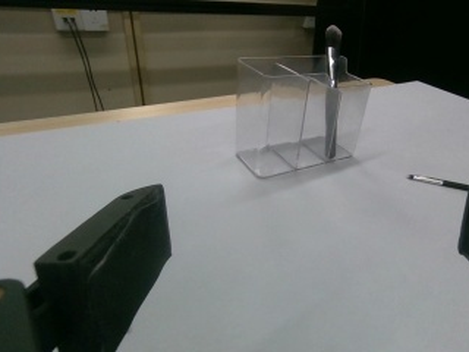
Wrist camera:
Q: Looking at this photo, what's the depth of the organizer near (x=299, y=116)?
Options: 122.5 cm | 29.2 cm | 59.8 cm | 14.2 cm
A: 29.2 cm
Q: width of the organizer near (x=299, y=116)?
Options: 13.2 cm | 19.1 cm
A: 13.2 cm
